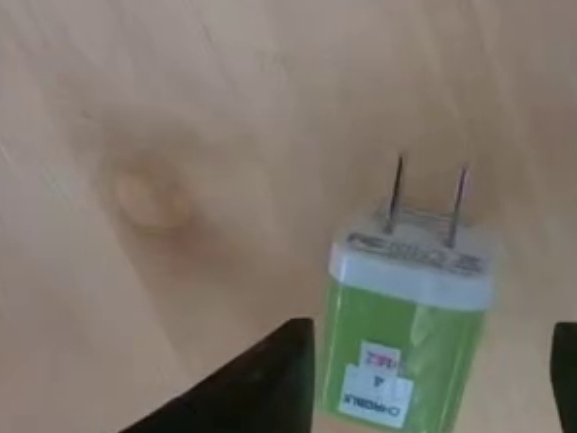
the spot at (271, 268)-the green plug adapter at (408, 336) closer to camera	green plug adapter at (408, 336)
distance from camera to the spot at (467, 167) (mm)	135
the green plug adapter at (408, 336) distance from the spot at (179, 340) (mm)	75
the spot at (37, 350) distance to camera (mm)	182
